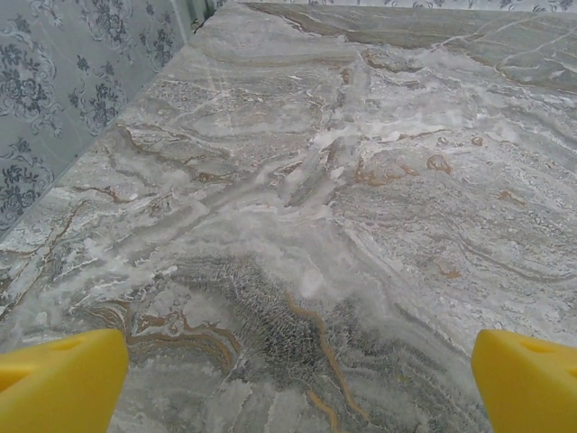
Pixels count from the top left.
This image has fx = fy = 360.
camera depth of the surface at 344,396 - 13.8 cm.
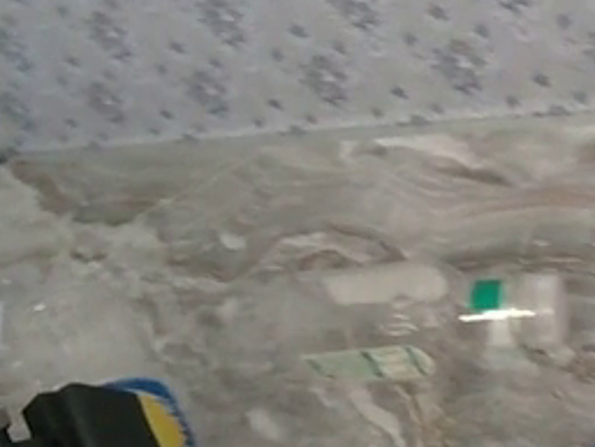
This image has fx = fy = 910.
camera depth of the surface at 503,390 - 49.2 cm.
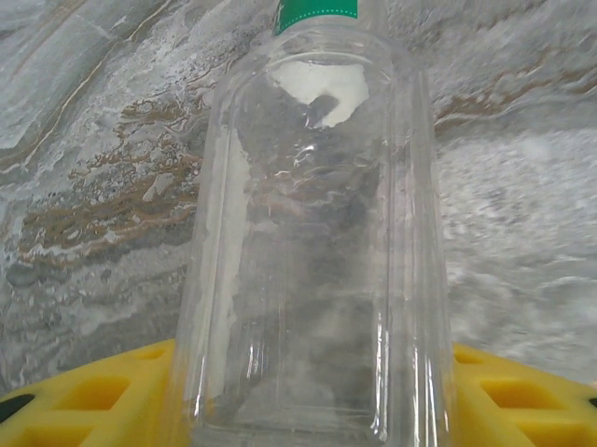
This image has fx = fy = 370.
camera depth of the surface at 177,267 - 14.5 cm.
